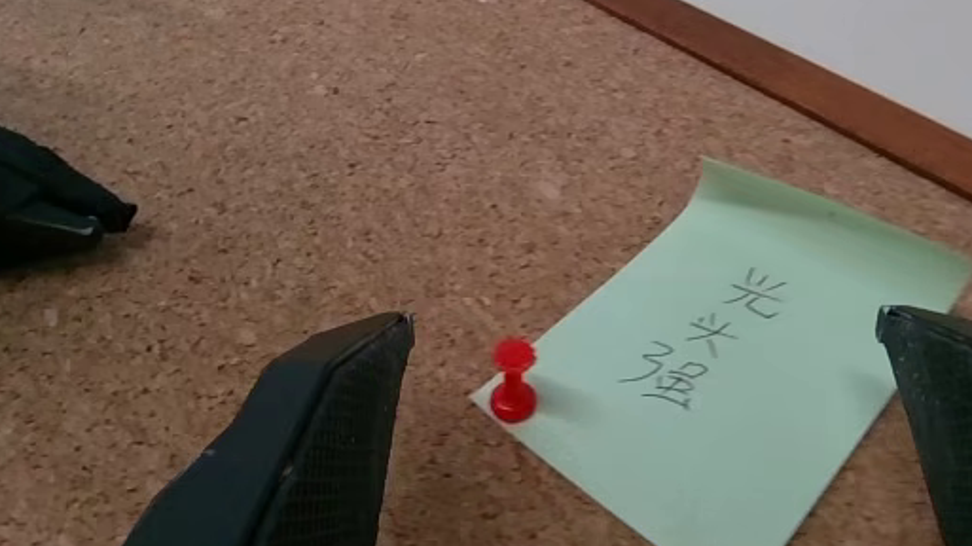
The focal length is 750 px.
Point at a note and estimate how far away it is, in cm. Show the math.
Location: (741, 393)
Edge pixels: (623, 268), (859, 439)
Apparent size = √((859 - 623)² + (439 - 268)²) = 291 px
True size ≈ 5.0 cm
Distance from the camera = focal length × true size / apparent size = 750 × 5.0 / 291 = 12.9 cm
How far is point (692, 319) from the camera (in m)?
0.129
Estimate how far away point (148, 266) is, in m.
0.137
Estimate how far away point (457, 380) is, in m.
0.121
